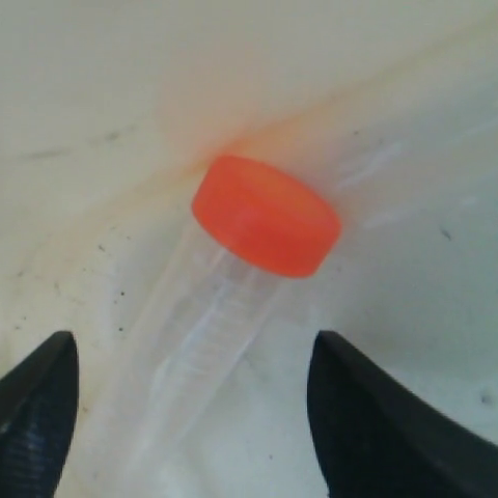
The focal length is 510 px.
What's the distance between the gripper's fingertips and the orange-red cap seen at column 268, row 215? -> Around 40 mm.
